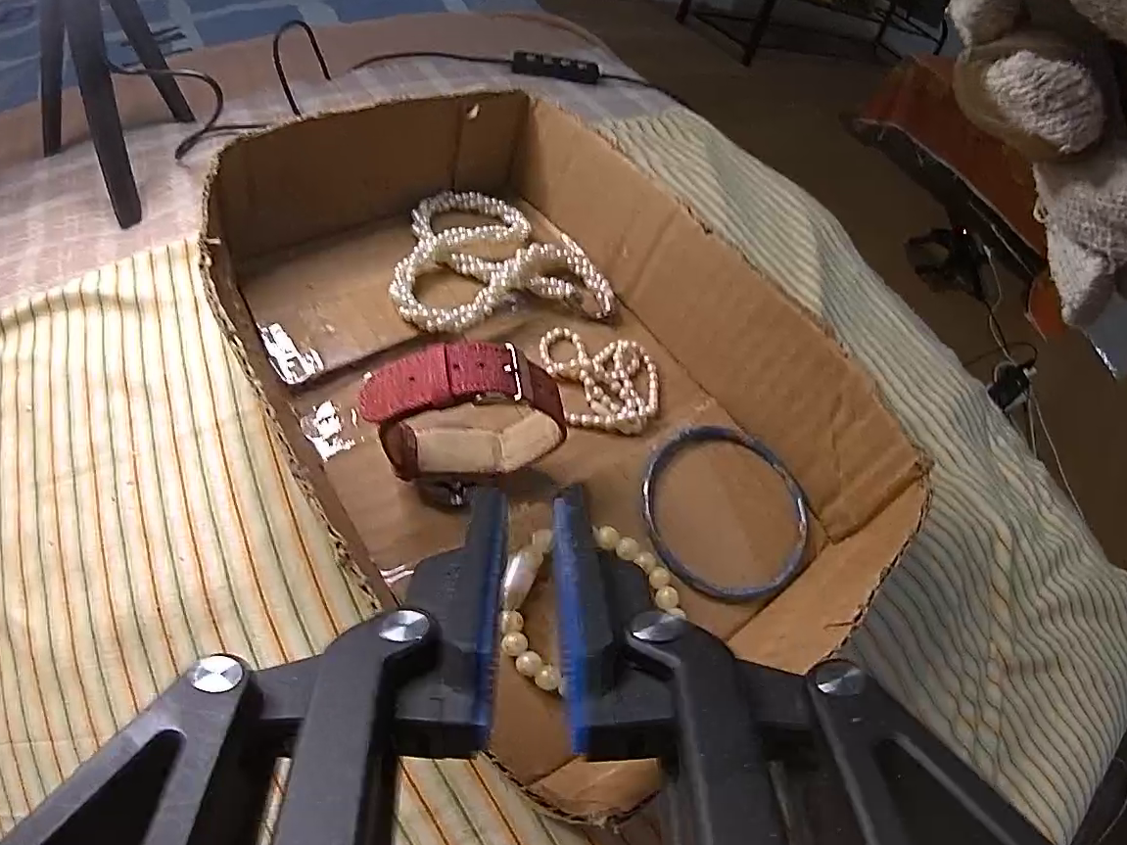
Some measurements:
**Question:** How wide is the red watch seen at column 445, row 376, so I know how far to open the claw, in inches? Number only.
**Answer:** 2.4

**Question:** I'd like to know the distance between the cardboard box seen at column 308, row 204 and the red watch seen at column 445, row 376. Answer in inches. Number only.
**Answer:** 5.5

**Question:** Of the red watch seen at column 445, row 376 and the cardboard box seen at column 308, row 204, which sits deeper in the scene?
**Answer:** cardboard box

